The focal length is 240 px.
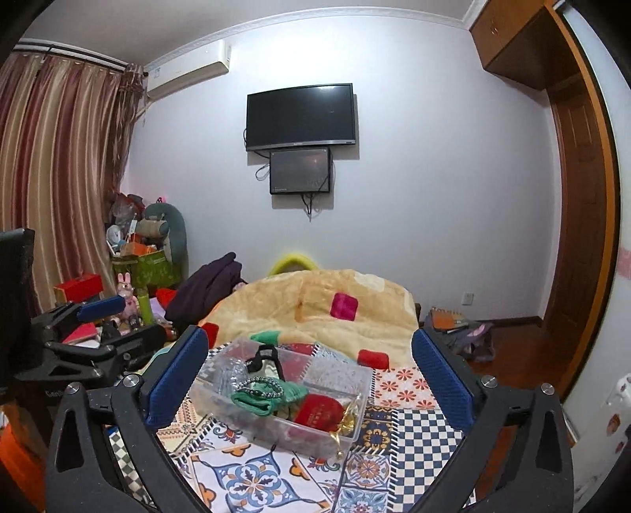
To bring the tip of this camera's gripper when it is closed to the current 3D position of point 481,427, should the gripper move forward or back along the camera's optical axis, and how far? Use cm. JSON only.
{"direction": "back", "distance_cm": 8.3}

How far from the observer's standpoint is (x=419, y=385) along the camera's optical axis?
464 mm

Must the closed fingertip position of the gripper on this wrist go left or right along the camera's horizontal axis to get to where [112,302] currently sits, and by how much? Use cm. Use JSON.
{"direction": "left", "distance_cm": 20.3}

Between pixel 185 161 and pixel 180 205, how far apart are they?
370 mm

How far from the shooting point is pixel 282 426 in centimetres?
25.7

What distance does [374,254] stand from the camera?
1.583m

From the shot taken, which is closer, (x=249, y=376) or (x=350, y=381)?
(x=249, y=376)

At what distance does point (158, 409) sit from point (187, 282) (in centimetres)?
104.9

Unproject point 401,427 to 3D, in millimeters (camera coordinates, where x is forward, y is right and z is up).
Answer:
(308, 153, -271)

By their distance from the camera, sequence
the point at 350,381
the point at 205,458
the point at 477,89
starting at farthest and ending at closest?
1. the point at 477,89
2. the point at 350,381
3. the point at 205,458

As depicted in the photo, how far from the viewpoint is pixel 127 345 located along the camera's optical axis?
0.389 feet

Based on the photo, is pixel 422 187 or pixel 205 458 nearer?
pixel 205 458

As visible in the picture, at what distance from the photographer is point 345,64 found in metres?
1.287

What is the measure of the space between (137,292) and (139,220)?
1.049 metres

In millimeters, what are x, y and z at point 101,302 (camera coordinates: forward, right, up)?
(177, -208, -41)

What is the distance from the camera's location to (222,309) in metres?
0.848

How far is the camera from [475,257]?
4.720ft

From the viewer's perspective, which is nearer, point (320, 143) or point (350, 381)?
point (350, 381)

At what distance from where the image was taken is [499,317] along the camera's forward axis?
149.0cm

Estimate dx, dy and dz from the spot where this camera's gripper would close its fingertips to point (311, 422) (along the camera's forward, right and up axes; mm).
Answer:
(149, 3, -179)

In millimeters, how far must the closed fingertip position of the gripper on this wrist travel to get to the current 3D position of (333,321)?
630

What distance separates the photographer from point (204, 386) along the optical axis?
32.7 centimetres

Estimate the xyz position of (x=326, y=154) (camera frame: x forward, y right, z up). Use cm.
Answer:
(141.1, 11.4, 66.3)

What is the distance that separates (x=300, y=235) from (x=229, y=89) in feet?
4.250

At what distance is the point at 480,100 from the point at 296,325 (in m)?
1.934

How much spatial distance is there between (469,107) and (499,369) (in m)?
1.765

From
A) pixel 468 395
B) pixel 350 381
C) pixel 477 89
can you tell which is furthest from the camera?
pixel 477 89
